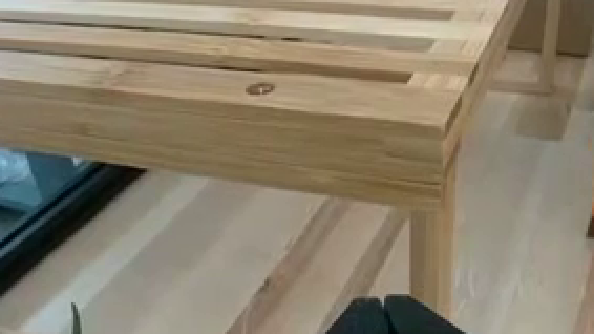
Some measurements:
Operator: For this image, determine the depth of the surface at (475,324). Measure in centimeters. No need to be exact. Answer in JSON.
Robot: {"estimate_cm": 36}
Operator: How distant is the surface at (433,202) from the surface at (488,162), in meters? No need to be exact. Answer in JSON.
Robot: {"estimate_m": 0.32}
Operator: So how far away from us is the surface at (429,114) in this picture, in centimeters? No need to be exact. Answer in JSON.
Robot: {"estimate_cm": 18}
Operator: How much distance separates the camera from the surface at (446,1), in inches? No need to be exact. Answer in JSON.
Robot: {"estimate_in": 10}
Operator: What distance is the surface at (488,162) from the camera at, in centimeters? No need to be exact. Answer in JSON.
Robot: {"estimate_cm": 49}
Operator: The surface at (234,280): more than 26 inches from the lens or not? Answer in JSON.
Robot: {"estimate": false}
